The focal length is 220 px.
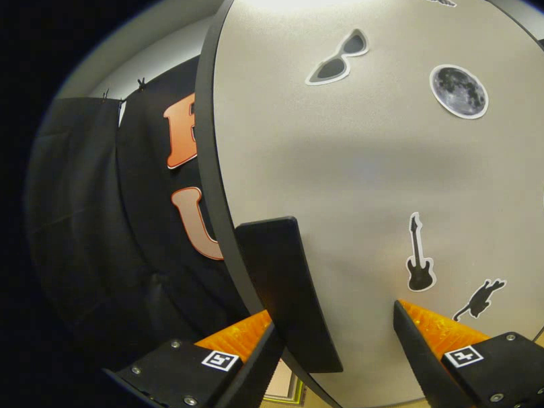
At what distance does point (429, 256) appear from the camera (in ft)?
0.345

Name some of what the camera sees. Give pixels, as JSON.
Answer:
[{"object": "shoe cabinet door", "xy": [399, 167]}, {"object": "dark handle", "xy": [288, 293]}]

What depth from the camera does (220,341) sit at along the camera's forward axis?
0.093 metres

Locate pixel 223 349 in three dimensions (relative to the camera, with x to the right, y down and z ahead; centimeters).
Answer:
(-3.1, 8.0, 8.5)

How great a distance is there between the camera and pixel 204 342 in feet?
0.298

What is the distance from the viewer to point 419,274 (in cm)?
10.9

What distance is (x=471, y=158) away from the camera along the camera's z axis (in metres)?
0.087

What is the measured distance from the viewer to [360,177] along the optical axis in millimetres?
110

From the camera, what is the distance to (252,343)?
0.309ft

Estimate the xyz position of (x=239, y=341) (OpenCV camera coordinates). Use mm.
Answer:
(-24, 80, 94)

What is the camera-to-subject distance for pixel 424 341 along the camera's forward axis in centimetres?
6.6
